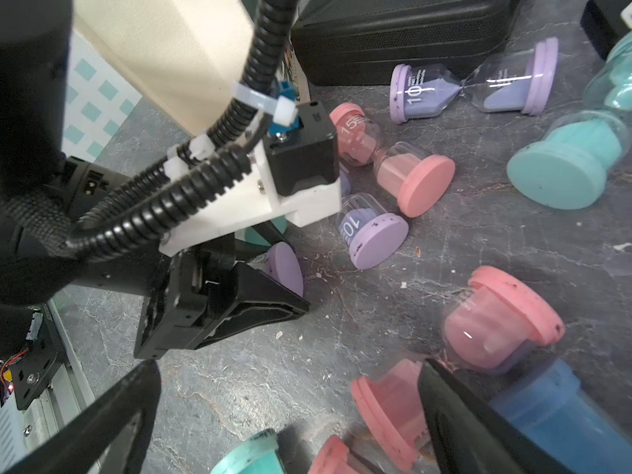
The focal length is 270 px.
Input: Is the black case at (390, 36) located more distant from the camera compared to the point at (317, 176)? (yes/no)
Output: yes
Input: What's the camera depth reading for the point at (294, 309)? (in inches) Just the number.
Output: 7.1
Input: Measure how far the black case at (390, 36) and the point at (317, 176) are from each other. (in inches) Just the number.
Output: 7.2
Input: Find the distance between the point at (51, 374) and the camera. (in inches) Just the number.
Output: 11.5
